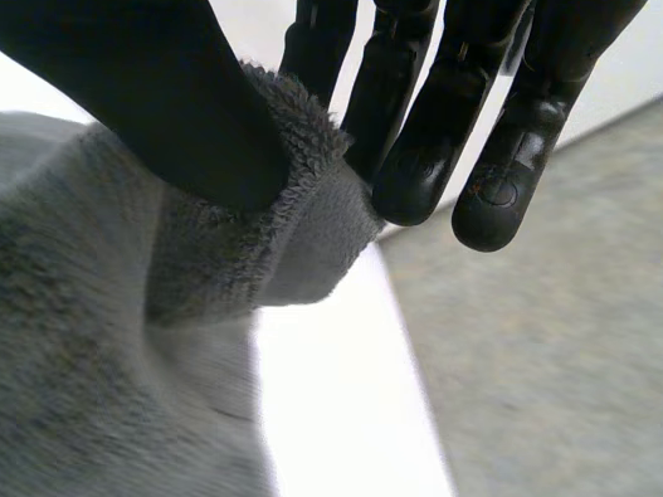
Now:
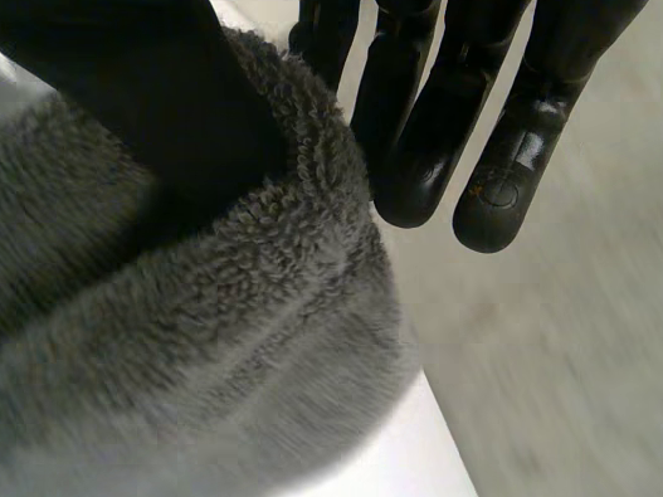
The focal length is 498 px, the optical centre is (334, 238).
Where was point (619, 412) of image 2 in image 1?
out of view
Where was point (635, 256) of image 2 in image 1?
out of view
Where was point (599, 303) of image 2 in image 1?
out of view
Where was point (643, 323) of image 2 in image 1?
out of view
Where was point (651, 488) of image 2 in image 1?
out of view
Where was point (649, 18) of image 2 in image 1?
out of view
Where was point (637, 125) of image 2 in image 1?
out of view
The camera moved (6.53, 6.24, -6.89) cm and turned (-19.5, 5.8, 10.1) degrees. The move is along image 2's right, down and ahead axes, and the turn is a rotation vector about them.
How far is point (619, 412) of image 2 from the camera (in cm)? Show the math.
Same point in image 1: out of view, so can't triangulate
Depth by eye ≈ 53.9 cm
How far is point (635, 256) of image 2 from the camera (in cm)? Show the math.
Same point in image 1: out of view, so can't triangulate
Depth by eye ≈ 56.4 cm
